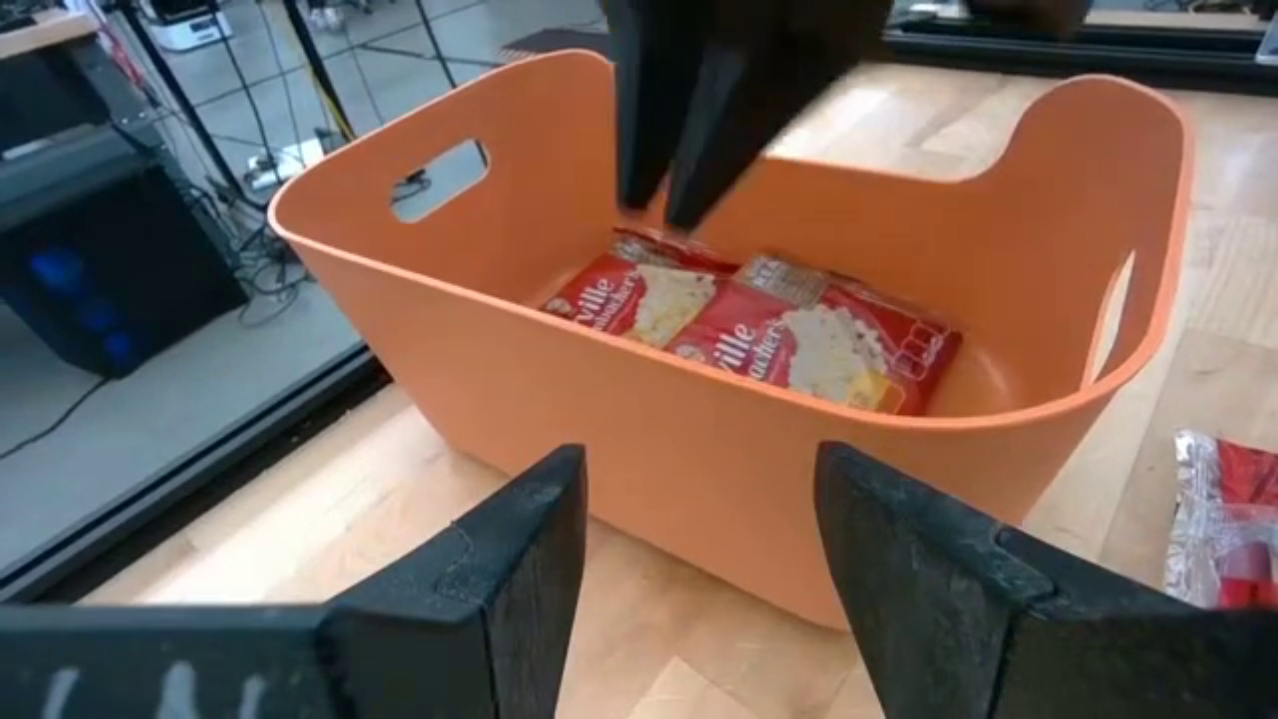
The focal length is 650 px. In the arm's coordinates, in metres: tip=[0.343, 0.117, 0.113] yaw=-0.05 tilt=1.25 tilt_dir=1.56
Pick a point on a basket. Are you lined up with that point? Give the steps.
Basket: pixel (1005, 246)
Where the gripper would land if lowered straight down: below the image
Offset right in the image ≈ 0.124 m
Offset up in the image ≈ 0.148 m
Image right, in the arm's axes = (cos(yaw), sin(yaw)) = (cos(-0.05), sin(-0.05)) = (0.999, -0.050)
Image up, in the arm's axes = (-sin(yaw), cos(yaw)) = (0.050, 0.999)
Move = offset right × image right + offset up × image up = 0.124 × (0.999, -0.050) + 0.148 × (0.050, 0.999) = (0.131, 0.142) m
New position = tip + move = (0.343, 0.117) + (0.131, 0.142) = (0.474, 0.259) m
Length of the move = √(0.131² + 0.142²) = 0.193 m
Lined up (within 0.02 m)? 0.193 ≥ 0.02, so no
